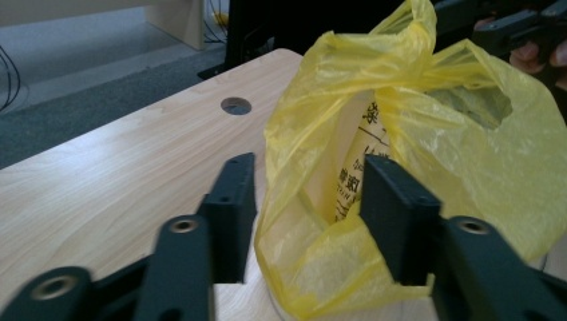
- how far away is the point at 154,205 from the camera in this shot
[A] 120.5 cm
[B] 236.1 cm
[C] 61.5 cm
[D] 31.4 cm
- [D]
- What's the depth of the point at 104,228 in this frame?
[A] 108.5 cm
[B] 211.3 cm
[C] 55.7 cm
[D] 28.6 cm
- [D]
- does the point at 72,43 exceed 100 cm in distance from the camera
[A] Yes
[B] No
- [A]
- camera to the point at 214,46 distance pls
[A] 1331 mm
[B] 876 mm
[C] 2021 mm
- [C]
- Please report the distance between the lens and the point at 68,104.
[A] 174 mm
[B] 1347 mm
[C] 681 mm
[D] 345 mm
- [B]
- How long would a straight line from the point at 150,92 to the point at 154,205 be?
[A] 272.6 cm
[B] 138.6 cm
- [B]
